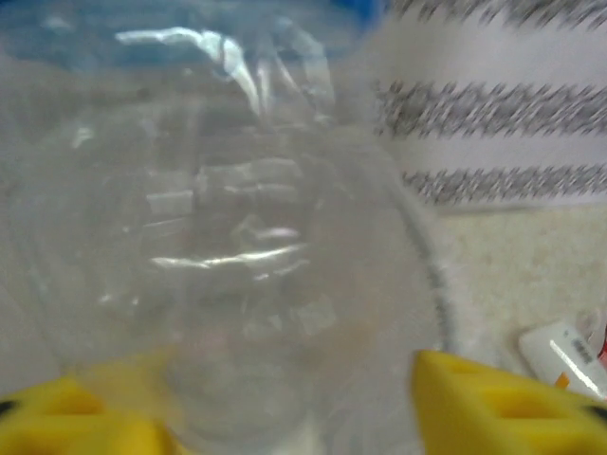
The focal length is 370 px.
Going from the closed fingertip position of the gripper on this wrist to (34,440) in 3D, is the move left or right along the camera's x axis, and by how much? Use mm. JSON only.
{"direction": "left", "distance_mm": 43}

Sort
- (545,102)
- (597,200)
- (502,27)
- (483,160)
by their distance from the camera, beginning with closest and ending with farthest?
(502,27), (545,102), (483,160), (597,200)

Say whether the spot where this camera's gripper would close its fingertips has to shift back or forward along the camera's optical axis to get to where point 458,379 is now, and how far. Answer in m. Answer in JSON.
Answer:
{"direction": "back", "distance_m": 0.019}

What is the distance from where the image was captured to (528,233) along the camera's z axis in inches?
23.64

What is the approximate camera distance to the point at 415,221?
21.2 centimetres

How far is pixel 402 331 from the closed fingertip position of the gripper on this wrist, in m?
0.128

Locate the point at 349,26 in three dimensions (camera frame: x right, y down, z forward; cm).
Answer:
(4.3, -16.9, 30.5)

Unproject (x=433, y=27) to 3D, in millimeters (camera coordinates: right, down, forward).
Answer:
(118, -176, 319)

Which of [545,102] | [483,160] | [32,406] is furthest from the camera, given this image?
[483,160]

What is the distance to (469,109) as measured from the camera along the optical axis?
410 millimetres

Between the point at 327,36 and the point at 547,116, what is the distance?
0.308 meters

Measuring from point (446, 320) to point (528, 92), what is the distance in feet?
1.136

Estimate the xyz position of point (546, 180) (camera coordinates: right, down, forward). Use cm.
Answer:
(38.2, -7.7, 56.5)

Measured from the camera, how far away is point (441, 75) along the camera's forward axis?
364 mm

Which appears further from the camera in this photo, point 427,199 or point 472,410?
point 427,199

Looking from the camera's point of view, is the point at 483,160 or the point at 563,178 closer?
the point at 483,160

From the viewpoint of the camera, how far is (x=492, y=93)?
396 millimetres

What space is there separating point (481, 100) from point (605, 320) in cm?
36.7

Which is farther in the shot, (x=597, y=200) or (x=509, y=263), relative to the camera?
(x=597, y=200)

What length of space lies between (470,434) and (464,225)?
0.576 m

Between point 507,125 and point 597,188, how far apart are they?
11.92 inches

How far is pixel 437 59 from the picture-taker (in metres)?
0.348

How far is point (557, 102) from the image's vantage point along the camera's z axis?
16.83 inches

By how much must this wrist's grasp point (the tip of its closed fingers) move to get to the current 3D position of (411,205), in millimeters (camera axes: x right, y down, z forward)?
(65, -49, 123)

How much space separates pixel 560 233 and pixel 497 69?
0.374 metres

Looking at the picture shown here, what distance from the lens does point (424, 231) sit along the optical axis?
208mm

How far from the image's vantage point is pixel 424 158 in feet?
1.538
